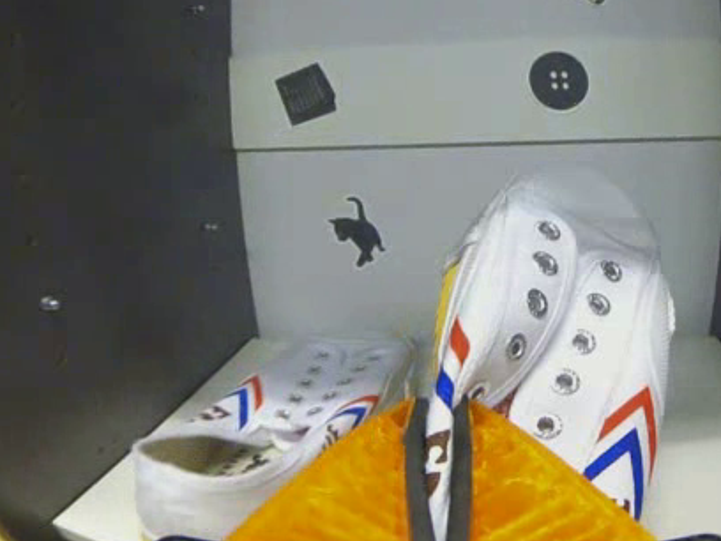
- the spot at 75,195 depth from viewpoint: 0.245 m.
- distance from camera to the spot at 331,213: 0.388 m.
- the spot at 557,165 depth from viewpoint: 0.340 m.
- the spot at 531,45 or the spot at 34,289 in front: The spot at 34,289.
- the spot at 200,216 camera depth: 0.356 m.
